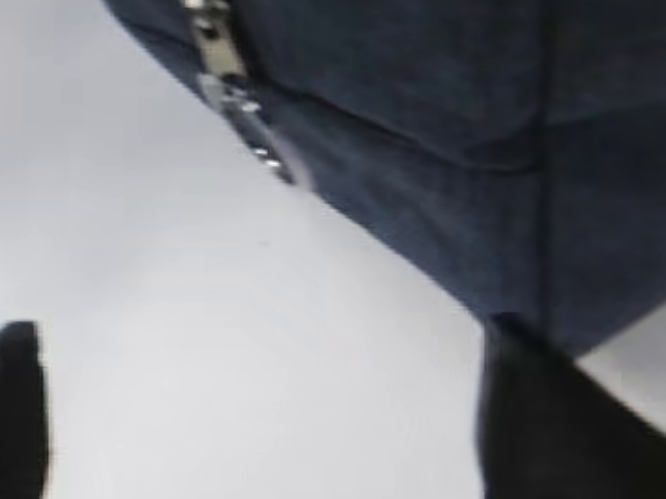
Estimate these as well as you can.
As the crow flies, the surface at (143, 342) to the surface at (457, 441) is 9.3 centimetres.
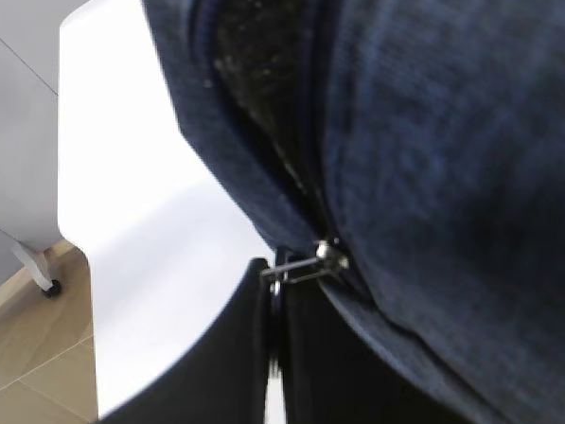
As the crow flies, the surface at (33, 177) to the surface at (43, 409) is 62.9 centimetres.
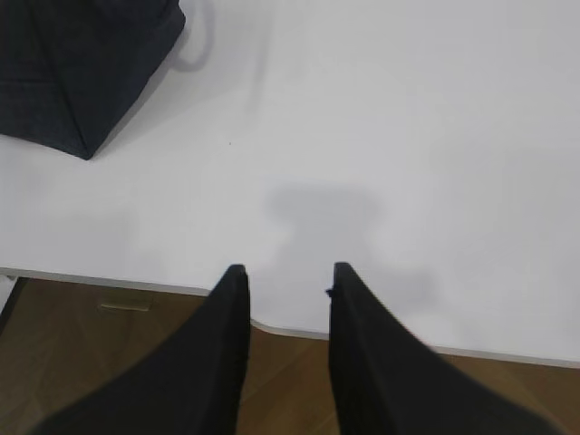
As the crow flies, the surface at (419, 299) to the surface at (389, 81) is 25.4 centimetres.
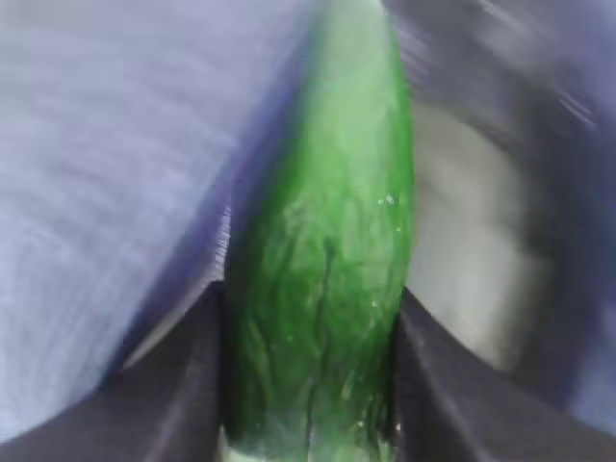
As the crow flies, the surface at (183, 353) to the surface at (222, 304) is 2.0 centimetres.
